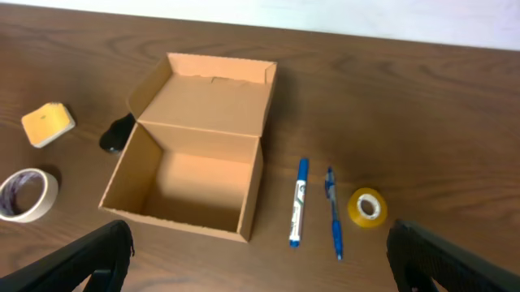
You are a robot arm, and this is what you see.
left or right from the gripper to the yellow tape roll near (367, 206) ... right
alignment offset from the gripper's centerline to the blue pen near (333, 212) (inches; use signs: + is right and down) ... [5, 8]
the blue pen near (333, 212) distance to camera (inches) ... 16
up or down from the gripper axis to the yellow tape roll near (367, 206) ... down
